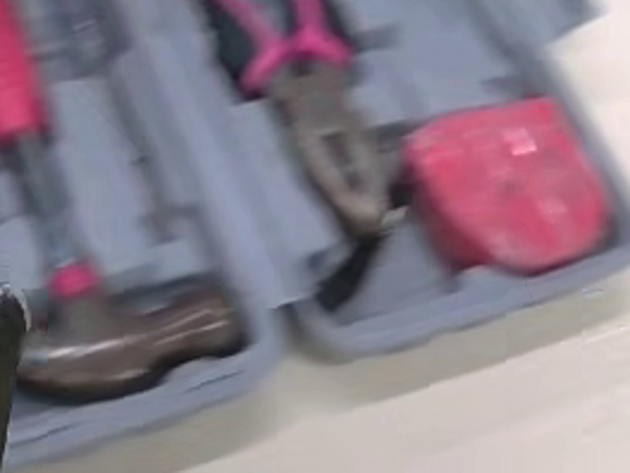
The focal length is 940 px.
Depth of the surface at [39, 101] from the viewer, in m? about 0.259 metres
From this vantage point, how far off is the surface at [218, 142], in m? about 0.264 metres
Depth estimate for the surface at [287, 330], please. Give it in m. about 0.264 metres
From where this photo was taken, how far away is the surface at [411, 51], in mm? about 316 millimetres
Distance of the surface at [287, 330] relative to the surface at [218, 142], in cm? about 5.7 centimetres
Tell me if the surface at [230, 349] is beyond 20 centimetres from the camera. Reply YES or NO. YES
